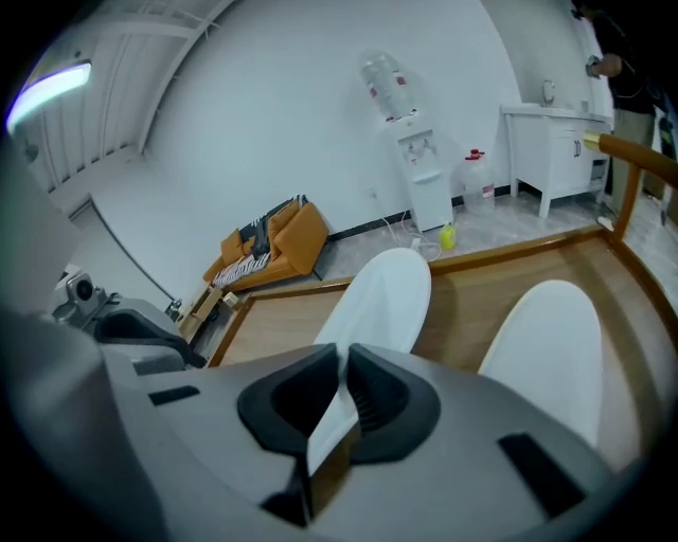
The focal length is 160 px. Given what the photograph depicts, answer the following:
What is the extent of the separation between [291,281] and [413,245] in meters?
1.21

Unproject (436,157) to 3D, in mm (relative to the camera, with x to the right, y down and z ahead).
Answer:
(620, -729, 844)

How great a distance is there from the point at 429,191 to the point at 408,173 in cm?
20.5

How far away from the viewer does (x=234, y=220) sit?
1811 millimetres

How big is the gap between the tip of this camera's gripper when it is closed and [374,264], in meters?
0.09

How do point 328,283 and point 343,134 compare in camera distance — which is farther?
point 343,134

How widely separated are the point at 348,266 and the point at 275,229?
66.4 centimetres

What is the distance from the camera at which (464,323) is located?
125 mm

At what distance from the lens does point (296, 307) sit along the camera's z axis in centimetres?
24.2

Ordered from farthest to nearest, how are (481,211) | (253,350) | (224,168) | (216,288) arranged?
1. (216,288)
2. (224,168)
3. (481,211)
4. (253,350)

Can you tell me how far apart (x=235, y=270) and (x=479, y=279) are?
77.44 inches

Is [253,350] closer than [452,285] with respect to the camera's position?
No

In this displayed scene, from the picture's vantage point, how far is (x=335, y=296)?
0.23 metres

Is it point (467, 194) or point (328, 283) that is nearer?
point (328, 283)

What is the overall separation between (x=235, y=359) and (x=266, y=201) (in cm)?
175.6

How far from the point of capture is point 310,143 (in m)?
1.12

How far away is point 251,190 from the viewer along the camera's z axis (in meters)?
1.49

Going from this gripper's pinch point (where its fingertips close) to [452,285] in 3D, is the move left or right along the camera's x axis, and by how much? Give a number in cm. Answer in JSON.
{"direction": "right", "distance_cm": 12.9}

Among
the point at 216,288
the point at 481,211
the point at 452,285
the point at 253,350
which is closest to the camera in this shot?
the point at 452,285

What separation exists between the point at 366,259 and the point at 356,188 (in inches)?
25.77

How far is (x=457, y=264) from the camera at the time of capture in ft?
0.53

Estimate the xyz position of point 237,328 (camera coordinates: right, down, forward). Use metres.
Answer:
(-0.199, 0.117, 0.256)

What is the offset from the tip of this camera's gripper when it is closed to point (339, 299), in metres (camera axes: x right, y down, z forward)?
(0.001, -0.007, 0.116)

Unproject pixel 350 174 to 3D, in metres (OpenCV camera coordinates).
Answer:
(0.056, -0.807, 1.270)

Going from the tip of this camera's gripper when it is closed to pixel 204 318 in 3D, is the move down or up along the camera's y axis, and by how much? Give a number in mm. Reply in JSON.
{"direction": "down", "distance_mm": 520}

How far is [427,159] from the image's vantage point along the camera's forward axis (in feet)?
2.85

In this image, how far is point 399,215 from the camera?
1.45m
